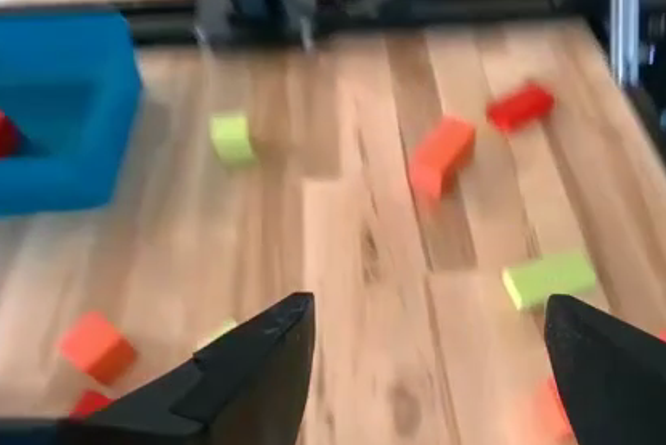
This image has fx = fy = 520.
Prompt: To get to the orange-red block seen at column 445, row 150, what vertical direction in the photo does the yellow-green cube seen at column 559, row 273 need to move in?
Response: up

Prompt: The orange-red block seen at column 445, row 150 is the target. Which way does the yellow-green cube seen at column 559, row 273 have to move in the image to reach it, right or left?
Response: left

